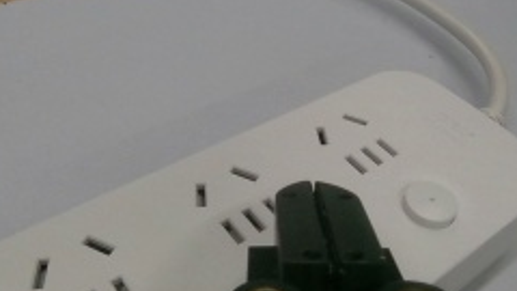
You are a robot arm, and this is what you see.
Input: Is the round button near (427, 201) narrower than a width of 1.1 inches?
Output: Yes
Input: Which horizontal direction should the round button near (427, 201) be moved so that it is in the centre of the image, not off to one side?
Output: Left
